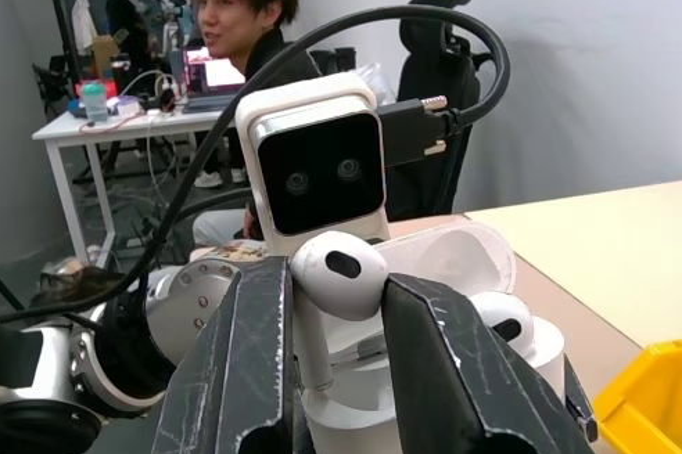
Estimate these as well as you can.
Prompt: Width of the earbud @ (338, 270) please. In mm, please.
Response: 18 millimeters

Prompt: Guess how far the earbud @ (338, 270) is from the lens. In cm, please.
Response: 9.7 centimeters

